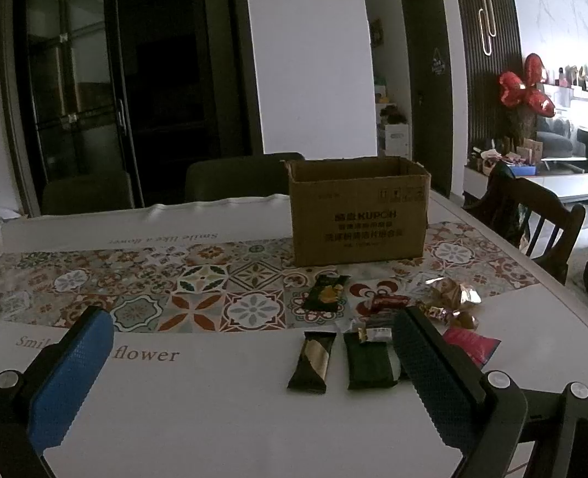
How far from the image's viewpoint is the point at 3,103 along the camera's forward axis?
1337mm

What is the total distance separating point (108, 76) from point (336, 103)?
125.1 centimetres

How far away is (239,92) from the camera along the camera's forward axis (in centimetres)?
160.2

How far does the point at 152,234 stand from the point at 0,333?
42.9 centimetres

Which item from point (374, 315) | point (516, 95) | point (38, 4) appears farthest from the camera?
point (516, 95)

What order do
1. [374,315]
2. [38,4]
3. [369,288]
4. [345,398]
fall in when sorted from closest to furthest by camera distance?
[345,398] → [374,315] → [369,288] → [38,4]

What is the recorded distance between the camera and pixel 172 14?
56.38 inches

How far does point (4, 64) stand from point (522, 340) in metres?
2.460

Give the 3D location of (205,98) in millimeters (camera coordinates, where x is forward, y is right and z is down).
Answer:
(1660, -465, -754)

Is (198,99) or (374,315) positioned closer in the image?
(374,315)

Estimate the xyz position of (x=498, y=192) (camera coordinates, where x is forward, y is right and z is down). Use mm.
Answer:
(819, 581, -116)

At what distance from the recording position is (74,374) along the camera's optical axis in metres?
0.074

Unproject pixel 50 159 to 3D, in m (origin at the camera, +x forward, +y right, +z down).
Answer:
(1.646, -1.490, -0.471)

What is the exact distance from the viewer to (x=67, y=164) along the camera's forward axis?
167.3 centimetres

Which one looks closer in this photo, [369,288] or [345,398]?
[345,398]

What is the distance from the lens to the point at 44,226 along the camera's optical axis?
2.733ft

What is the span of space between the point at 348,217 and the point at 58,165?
1.942 meters

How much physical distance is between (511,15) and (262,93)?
2.470 m

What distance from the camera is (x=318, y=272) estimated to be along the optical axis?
557 millimetres

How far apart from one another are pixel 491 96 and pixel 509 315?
105.22 inches

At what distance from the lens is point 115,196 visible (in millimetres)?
948

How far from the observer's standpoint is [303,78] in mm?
1512

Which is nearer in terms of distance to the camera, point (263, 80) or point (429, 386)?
point (429, 386)
